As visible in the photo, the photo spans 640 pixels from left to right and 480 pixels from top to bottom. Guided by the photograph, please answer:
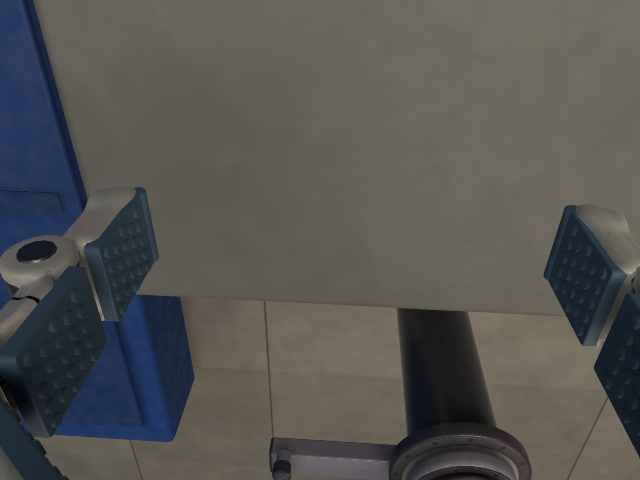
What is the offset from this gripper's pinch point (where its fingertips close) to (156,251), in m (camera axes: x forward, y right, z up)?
(0.004, -0.053, -0.006)

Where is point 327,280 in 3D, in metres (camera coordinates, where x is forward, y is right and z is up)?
(0.526, 0.008, -0.041)

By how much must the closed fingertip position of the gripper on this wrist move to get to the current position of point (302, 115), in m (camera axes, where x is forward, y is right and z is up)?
(0.290, -0.022, 0.100)

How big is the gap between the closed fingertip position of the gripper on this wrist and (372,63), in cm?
29.7

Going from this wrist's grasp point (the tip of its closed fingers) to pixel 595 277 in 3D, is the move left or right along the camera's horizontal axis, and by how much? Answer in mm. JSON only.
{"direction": "right", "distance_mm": 53}

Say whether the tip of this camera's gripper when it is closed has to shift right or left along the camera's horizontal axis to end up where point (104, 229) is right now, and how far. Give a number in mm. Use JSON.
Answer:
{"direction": "left", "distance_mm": 57}

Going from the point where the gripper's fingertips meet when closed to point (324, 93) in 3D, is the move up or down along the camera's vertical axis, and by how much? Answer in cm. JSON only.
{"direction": "up", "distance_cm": 11.5}

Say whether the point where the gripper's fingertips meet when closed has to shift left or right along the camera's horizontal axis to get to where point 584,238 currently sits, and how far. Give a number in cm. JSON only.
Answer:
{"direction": "right", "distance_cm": 5.3}

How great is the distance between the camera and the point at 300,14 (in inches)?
15.22

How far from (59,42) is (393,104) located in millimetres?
268

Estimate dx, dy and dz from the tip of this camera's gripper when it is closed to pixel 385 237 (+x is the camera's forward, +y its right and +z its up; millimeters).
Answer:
(352, 54, 0)

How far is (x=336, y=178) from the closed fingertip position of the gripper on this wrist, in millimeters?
325

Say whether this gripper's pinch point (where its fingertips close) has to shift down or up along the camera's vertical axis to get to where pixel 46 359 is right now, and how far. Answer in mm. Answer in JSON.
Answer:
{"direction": "down", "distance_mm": 25}

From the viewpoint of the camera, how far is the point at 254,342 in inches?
70.71

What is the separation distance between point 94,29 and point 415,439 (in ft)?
1.73

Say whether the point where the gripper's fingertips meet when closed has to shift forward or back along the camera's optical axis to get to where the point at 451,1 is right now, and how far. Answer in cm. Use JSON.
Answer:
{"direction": "forward", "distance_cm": 23.5}

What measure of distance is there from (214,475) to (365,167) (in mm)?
2174

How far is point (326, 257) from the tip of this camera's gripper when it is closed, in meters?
0.37

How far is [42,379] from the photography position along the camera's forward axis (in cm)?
9.5

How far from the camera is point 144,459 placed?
7.331 feet
